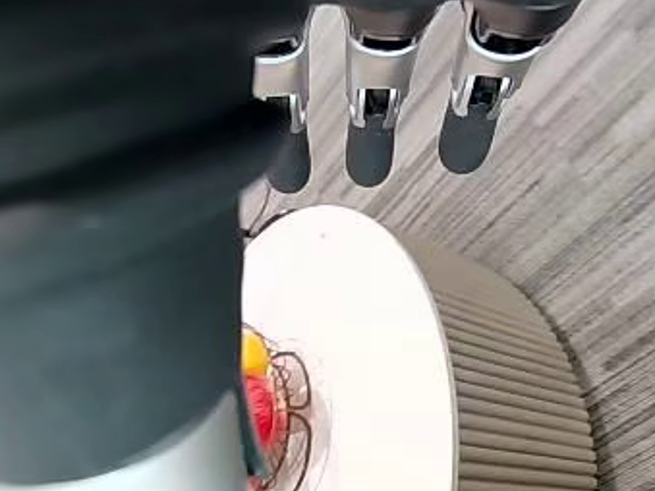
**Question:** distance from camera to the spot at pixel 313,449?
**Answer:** Estimated at 25.9 in.

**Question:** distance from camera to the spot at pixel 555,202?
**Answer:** Estimated at 30.8 in.

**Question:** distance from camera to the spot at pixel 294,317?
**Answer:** Estimated at 30.3 in.

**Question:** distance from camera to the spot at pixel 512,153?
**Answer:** Estimated at 34.0 in.

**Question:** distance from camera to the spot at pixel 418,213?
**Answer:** Estimated at 39.5 in.

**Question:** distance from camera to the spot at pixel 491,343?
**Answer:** Estimated at 24.8 in.

